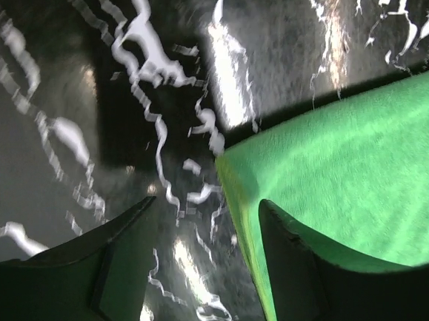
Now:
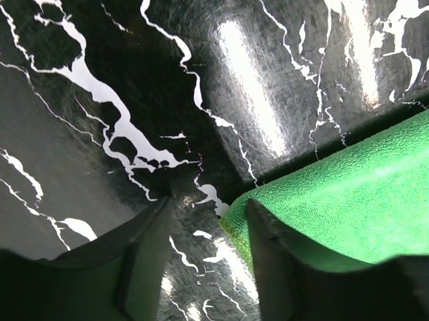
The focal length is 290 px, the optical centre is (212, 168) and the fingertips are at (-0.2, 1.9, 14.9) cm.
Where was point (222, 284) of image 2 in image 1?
[200, 229]
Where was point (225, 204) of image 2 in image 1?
[221, 136]
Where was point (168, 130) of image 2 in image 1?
[183, 40]
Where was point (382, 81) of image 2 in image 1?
[382, 40]
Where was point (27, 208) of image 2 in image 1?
[16, 100]
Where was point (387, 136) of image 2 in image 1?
[380, 93]
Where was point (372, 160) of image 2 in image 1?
[366, 113]
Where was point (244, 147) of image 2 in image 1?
[250, 78]
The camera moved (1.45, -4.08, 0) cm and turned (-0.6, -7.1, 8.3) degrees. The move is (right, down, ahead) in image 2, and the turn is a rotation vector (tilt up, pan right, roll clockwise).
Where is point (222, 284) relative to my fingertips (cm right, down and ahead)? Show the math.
Same point in image 1: (200, 229)
Lens distortion: small
Corrected for the turn = (200, 229) rotated by (0.6, 7.1, -8.3) degrees = (245, 225)
Parallax in y = 225 − 284 = -59 px
Pixels from centre = 225 − 168 = 57 px
Depth = (focal length × move down − pixels from centre × move ahead) / parallax = (290 × (-4.08) − 57 × 0) / (-59) = (-1183.2 − 0) / (-59) = -1183.2 / (-59) = 20.1 cm
Right of the camera = (x − centre x) × depth / focal length = (222 − 212) × 20.1 / 290 = 0.7 cm
Down from the camera = (y − centre y) × depth / focal length = (284 − 168) × 20.1 / 290 = 8.0 cm
Offset = (right, down, depth) − fingertips = (0.7, 8.0, 20.1) − (-0.2, 1.9, 14.9) = (0.9, 6.1, 5.2) cm
Between the fingers? no
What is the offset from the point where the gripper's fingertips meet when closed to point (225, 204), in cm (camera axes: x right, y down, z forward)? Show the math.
Same point in image 1: (221, 136)
Lens distortion: small
Corrected for the turn = (221, 136) rotated by (0.6, 7.1, -8.3) degrees = (252, 129)
Parallax in y = 129 − 204 = -75 px
Pixels from centre = 129 − 168 = -39 px
Depth = (focal length × move down − pixels from centre × move ahead) / parallax = (290 × (-4.08) − (-39) × 0) / (-75) = (-1183.2 − 0) / (-75) = -1183.2 / (-75) = 15.8 cm
Right of the camera = (x − centre x) × depth / focal length = (225 − 212) × 15.8 / 290 = 0.7 cm
Down from the camera = (y − centre y) × depth / focal length = (204 − 168) × 15.8 / 290 = 2.0 cm
Offset = (right, down, depth) − fingertips = (0.7, 2.0, 15.8) − (-0.2, 1.9, 14.9) = (0.9, 0.1, 0.9) cm
Between the fingers? yes
